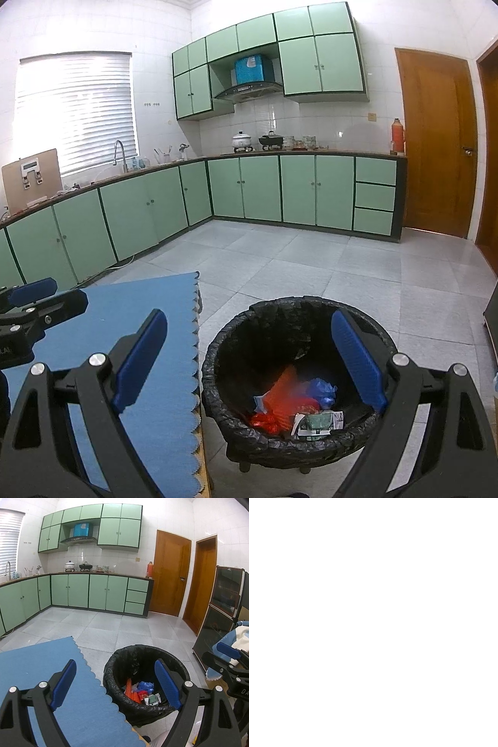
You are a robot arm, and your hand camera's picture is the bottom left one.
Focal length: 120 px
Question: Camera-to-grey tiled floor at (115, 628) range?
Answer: 1.76 metres

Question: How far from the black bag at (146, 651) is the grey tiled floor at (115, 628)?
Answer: 1.24 metres

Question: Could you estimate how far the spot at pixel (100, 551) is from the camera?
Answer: 2.22 metres

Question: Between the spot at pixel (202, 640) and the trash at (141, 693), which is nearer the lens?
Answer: the trash at (141, 693)

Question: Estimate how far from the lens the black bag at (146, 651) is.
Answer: 0.54 metres

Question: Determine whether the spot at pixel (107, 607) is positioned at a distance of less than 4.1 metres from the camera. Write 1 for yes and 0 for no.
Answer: 1

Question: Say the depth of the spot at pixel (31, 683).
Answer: 0.27 metres

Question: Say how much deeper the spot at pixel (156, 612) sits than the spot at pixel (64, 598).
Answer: 0.56 metres

